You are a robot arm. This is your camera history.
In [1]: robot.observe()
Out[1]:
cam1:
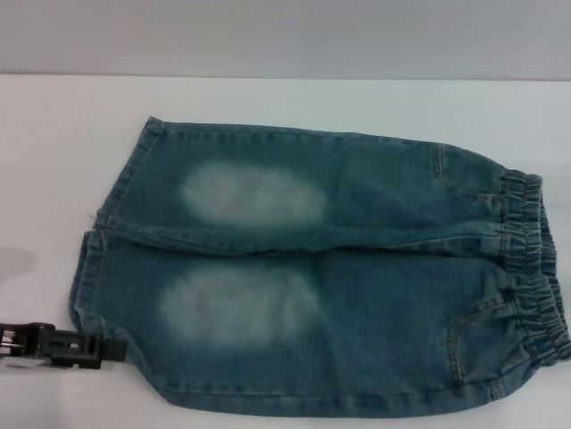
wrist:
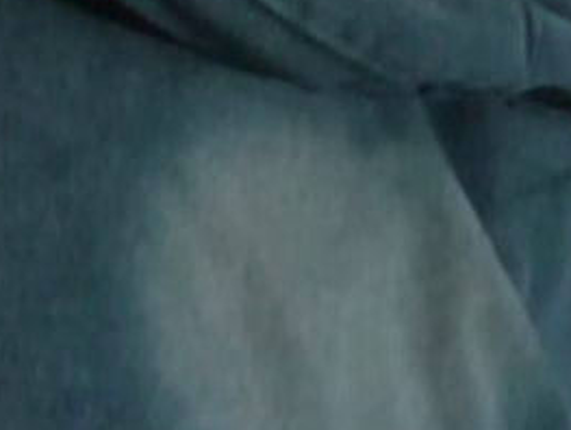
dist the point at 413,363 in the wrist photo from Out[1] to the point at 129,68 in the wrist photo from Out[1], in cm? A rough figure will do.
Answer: 11 cm
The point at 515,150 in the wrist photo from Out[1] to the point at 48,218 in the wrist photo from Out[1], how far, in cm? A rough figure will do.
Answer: 21 cm
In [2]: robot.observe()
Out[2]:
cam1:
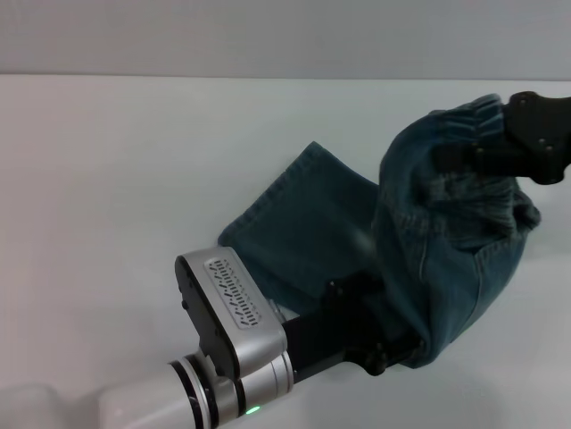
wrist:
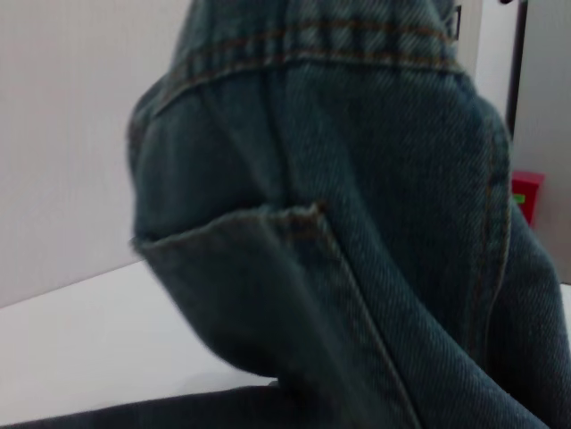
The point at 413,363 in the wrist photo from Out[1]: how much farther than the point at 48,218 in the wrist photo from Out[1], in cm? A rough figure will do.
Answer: 10 cm
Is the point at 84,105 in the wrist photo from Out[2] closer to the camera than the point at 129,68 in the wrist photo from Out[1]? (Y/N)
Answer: N
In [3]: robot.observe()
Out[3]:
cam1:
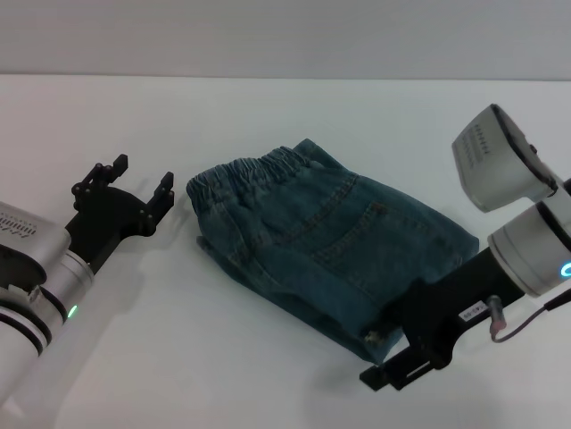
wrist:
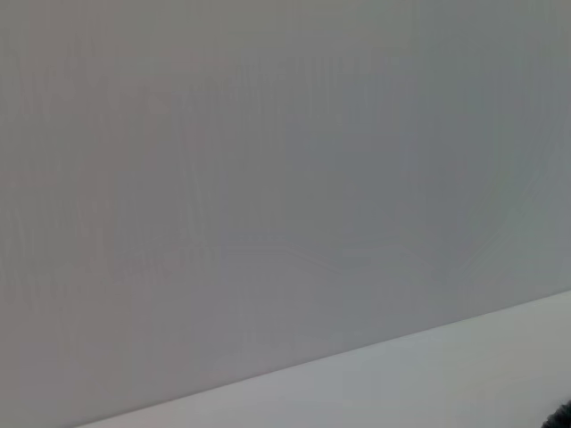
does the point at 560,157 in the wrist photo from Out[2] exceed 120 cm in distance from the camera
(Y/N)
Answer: Y
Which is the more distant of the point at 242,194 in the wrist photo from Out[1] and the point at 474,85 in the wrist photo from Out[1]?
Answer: the point at 474,85 in the wrist photo from Out[1]
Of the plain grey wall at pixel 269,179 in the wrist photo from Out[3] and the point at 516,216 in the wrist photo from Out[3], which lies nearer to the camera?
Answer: the plain grey wall at pixel 269,179 in the wrist photo from Out[3]
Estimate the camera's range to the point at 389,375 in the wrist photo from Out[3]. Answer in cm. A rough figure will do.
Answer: 39 cm
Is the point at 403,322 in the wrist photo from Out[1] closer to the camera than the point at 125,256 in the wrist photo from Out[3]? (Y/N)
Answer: Y
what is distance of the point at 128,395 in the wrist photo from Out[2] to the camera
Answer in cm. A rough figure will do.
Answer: 33 cm
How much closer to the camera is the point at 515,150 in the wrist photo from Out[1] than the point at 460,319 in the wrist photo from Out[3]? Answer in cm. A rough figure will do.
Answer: 7 cm
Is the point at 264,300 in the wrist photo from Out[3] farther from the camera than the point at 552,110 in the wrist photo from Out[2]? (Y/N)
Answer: N
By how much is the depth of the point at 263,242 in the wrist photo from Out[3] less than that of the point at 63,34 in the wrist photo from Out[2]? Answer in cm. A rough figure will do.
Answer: 8 cm
